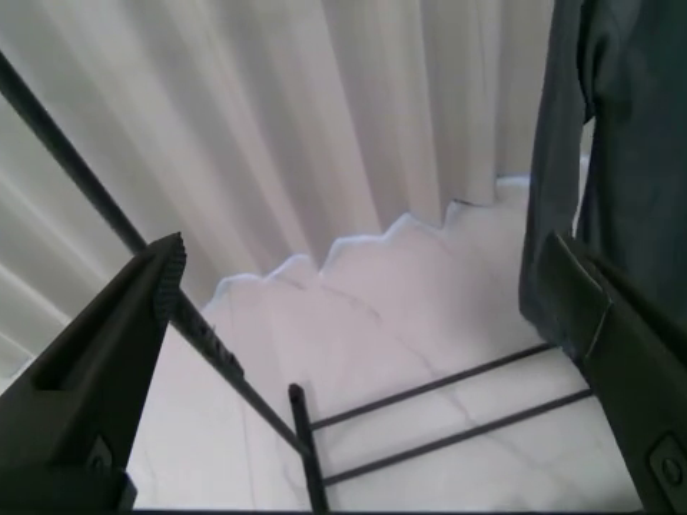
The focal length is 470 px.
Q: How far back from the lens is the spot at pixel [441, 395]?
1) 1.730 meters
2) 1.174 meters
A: 2
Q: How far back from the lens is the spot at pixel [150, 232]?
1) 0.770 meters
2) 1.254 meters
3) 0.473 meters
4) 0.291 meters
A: 2
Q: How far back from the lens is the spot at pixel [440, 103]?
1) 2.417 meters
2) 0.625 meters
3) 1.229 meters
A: 3
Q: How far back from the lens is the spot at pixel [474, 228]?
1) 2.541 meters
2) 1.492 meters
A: 2
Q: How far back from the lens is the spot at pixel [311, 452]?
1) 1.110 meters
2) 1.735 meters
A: 1
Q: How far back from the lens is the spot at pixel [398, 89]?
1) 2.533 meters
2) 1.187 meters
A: 2
